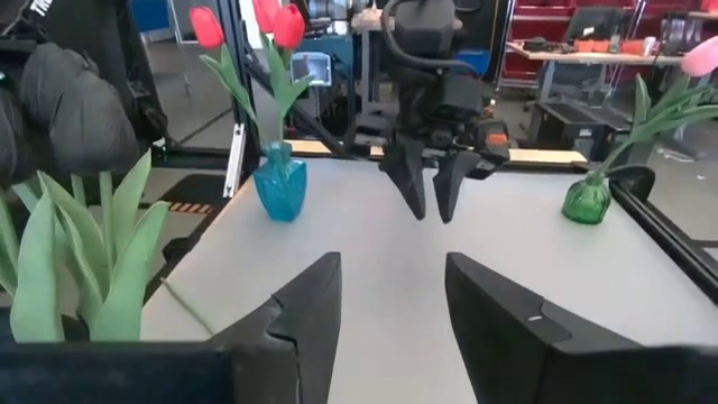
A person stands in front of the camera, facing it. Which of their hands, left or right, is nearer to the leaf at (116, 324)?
right
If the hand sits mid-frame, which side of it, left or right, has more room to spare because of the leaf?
right
